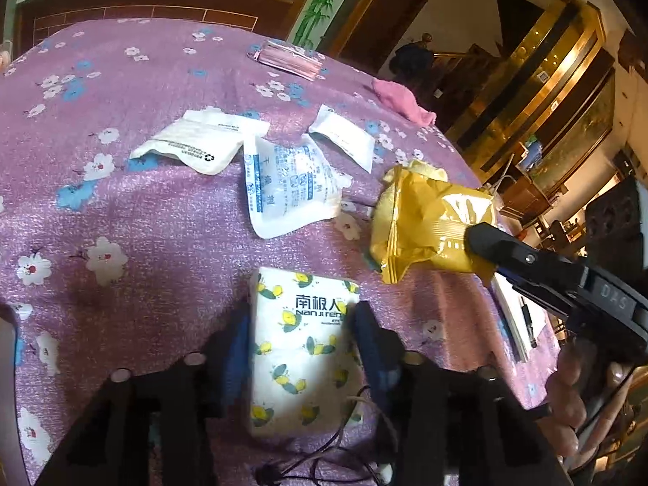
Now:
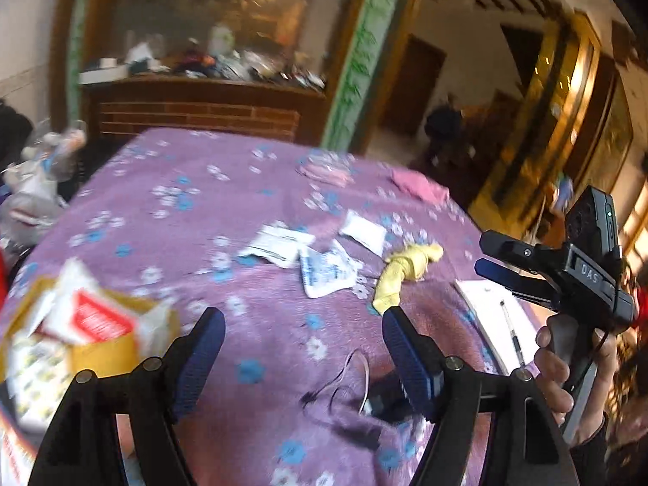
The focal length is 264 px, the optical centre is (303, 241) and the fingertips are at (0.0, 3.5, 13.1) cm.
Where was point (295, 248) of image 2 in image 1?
[234, 140]
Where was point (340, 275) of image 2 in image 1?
[318, 195]
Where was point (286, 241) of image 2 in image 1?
[219, 130]
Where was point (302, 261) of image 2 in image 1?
[247, 162]
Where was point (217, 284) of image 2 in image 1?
[67, 215]
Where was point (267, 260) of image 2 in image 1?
[177, 161]
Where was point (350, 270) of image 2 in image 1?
[333, 187]
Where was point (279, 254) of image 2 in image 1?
[203, 150]
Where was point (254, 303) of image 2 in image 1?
[140, 252]
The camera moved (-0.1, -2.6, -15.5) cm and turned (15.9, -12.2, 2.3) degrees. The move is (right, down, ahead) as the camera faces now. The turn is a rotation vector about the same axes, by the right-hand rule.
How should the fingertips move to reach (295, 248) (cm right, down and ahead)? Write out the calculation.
Same point in image 1: (234, 140)
Lens distortion: too large to triangulate
Estimated depth ≈ 33.0 cm
Right of the camera = (x − centre x) × depth / focal length = (295 − 303) × 33.0 / 264 = -1.0 cm
Down from the camera = (y − centre y) × depth / focal length = (248 − 241) × 33.0 / 264 = 0.9 cm
From the fingertips = (right, down, depth) − fingertips = (-1.0, 0.9, 33.0) − (0.0, 3.5, 13.1) = (-1.0, -2.6, 19.9) cm
Between the fingers? no
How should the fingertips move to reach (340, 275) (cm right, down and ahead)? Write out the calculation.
Same point in image 1: (318, 195)
Lens distortion: small
Corrected for the turn = (318, 195) rotated by (-15.9, 12.2, -2.3) degrees = (375, 267)
Parallax in x = 375 − 340 = 35 px
Pixels from centre = 375 − 303 = 72 px
Depth = (focal length × move right − pixels from centre × move ahead) / parallax = (264 × (-0.1) − 72 × (-15.5)) / 35 = (-26.4 − (-1116)) / 35 = 1089.6 / 35 = 31.1 cm
Right of the camera ≈ 4.5 cm
Down from the camera ≈ 4.1 cm
From the fingertips = (right, down, depth) − fingertips = (4.5, 4.1, 31.1) − (0.0, 3.5, 13.1) = (4.5, 0.6, 18.0) cm
Between the fingers? no
